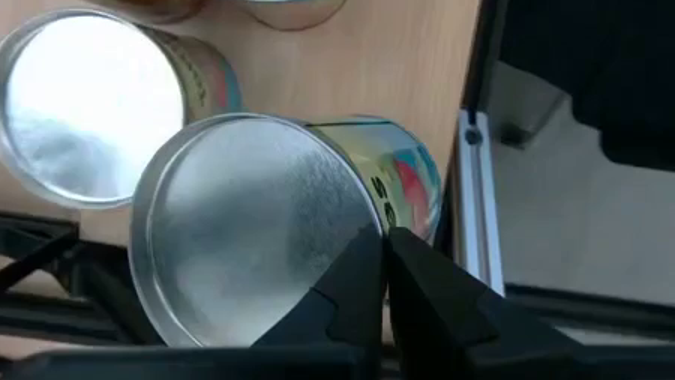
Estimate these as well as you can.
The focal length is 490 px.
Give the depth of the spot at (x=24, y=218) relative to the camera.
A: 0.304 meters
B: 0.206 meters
A
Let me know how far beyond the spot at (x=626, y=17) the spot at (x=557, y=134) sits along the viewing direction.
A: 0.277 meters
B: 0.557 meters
B
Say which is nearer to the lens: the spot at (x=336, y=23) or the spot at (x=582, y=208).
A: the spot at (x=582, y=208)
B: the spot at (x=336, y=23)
B
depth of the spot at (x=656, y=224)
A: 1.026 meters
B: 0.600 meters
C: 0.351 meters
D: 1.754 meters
A
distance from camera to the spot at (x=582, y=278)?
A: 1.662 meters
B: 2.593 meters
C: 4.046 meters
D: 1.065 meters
D
